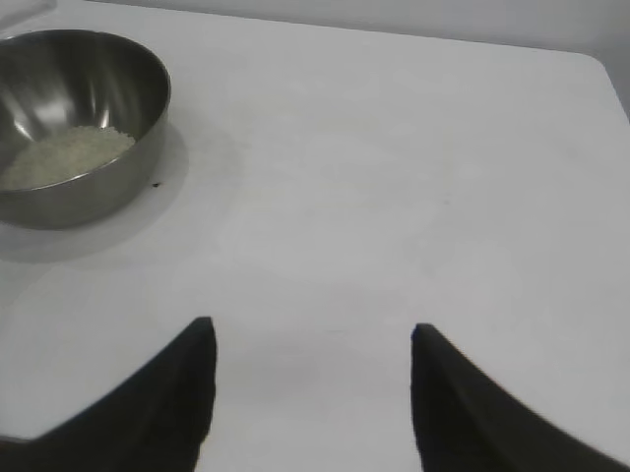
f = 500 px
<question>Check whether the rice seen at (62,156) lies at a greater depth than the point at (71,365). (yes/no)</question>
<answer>yes</answer>
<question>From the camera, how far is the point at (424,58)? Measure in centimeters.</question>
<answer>55.2 cm</answer>
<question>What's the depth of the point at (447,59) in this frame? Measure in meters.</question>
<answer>0.552 m</answer>
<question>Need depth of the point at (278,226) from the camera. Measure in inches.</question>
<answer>15.8 in</answer>
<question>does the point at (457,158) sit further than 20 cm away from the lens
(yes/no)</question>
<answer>yes</answer>
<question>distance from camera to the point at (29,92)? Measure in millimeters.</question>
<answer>433 mm</answer>
